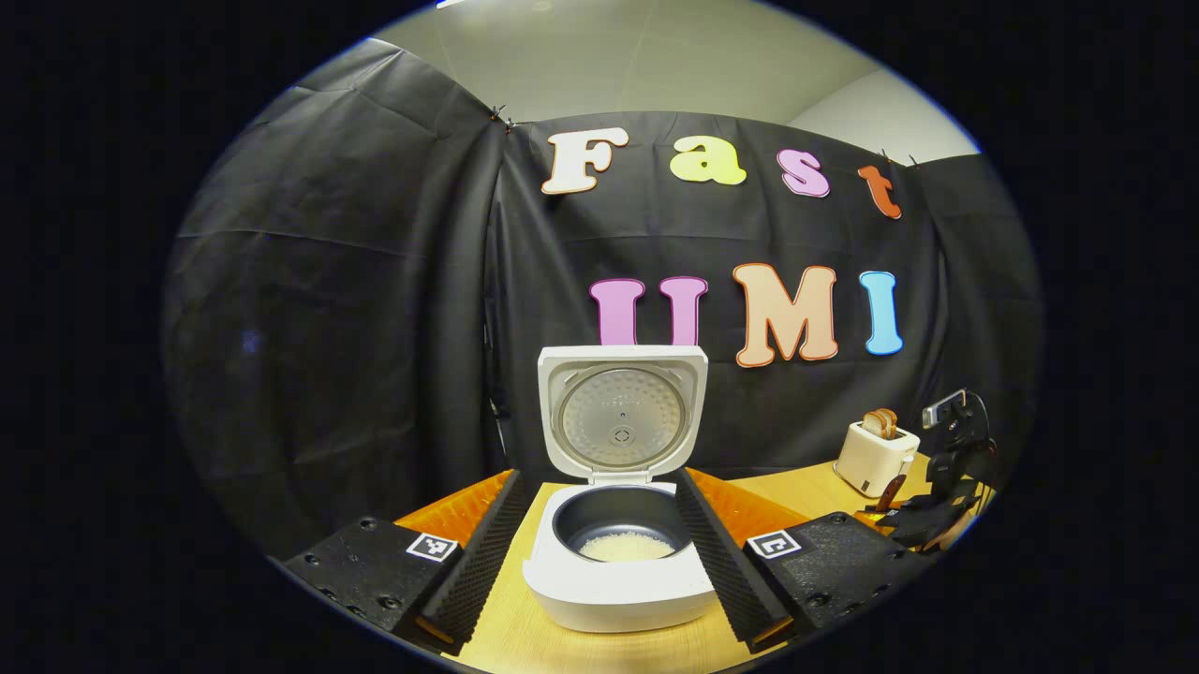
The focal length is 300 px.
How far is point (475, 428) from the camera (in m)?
0.671
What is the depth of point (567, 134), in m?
0.803
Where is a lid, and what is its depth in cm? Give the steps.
Location: (622, 391)
Edge pixels: (541, 414), (700, 414)
Apparent size = 700 - 541 = 159 px
Actual size ≈ 22.6 cm
Depth = focal length · actual size / apparent size = 300 · 22.6 / 159 = 42.6 cm
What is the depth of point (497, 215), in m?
0.770
